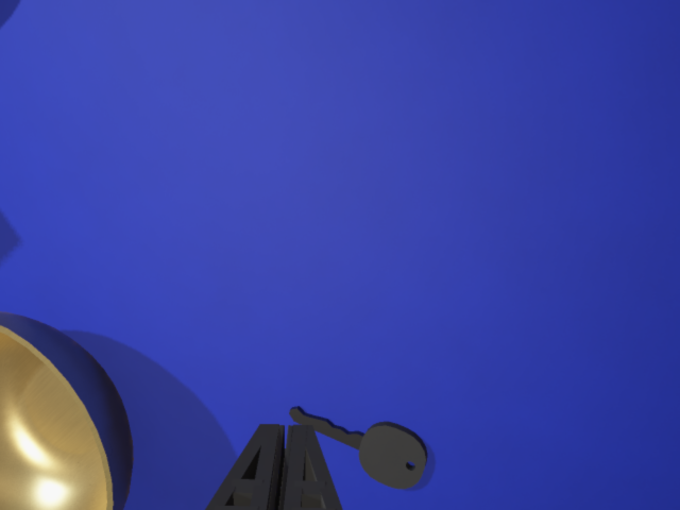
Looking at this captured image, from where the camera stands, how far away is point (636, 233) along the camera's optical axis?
0.19 metres

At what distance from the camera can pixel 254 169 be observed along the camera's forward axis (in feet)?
0.77

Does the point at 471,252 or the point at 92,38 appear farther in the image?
the point at 92,38

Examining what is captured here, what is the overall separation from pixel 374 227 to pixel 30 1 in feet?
0.58

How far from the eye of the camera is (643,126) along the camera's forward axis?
0.606 feet

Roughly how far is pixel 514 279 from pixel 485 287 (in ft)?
0.04

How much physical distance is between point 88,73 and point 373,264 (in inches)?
5.76

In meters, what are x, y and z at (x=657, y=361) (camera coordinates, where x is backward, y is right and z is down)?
(-0.200, 0.108, 0.036)

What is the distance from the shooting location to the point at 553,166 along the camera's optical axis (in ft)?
0.65

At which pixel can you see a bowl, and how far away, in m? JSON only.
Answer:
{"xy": [55, 426], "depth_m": 0.306}

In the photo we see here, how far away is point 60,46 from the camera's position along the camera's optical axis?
252 millimetres

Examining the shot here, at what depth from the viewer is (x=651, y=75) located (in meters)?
0.18

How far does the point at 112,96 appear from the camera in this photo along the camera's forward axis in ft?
0.82

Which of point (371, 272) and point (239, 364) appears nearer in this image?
point (371, 272)

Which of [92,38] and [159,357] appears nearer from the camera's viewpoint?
[92,38]

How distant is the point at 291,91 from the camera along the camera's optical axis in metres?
0.22

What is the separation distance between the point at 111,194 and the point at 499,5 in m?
0.18

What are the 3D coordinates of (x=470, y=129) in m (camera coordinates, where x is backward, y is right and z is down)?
(-0.203, 0.045, -0.043)

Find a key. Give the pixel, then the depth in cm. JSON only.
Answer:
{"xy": [377, 448], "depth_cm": 24.3}
